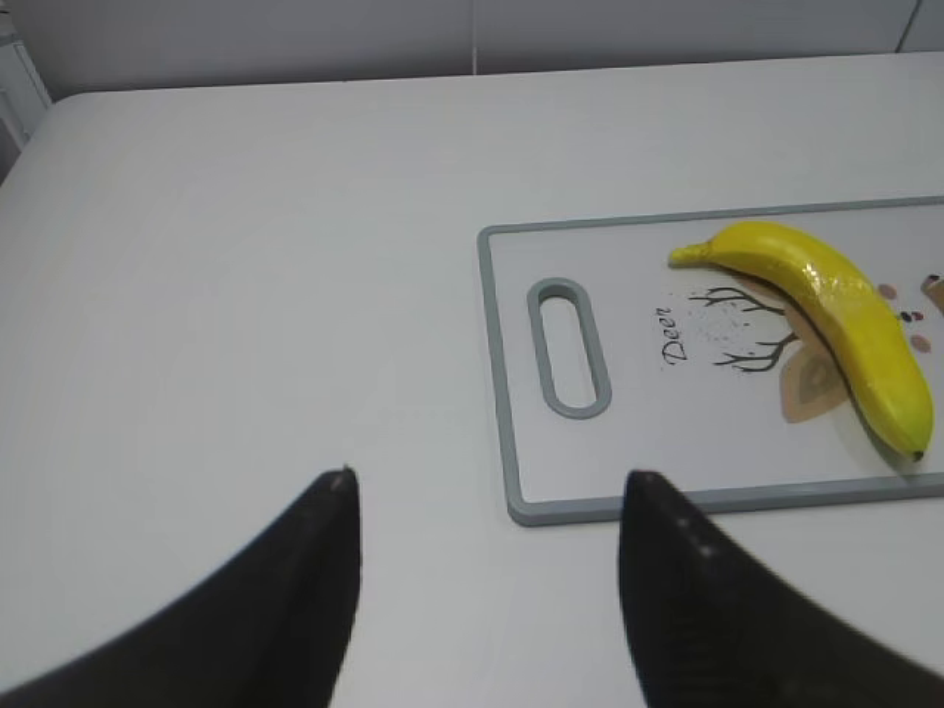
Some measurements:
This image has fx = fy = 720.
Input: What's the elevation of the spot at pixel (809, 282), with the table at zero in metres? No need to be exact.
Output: 0.03
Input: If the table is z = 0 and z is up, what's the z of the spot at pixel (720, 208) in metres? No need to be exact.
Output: 0.00
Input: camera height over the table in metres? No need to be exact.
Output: 0.34
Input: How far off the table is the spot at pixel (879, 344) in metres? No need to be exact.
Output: 0.03
